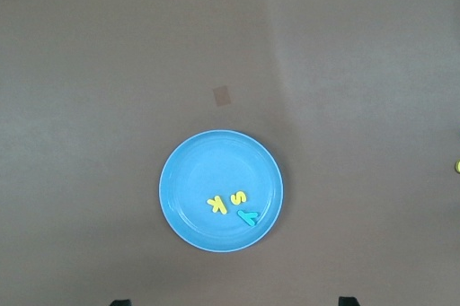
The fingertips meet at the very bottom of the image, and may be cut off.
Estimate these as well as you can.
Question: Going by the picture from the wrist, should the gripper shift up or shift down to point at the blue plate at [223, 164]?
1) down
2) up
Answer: 2) up

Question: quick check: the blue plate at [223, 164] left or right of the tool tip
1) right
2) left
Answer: 2) left

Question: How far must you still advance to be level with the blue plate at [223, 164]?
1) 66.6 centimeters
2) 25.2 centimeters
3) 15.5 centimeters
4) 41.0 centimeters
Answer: 4) 41.0 centimeters

